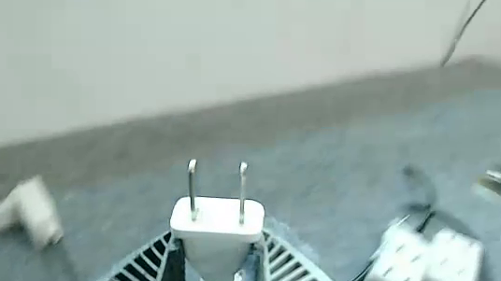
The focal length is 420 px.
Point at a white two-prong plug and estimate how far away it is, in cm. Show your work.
Pixel: (217, 229)
Edge pixels: (171, 217), (250, 245)
Span in the image = √((250 - 171)² + (245 - 217)²) = 84 px
Actual span ≈ 2.4 cm
Depth = focal length · actual span / span in the image = 420 · 2.4 / 84 = 12.0 cm
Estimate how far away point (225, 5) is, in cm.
42.2
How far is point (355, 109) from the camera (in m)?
0.507
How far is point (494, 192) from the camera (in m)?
0.376
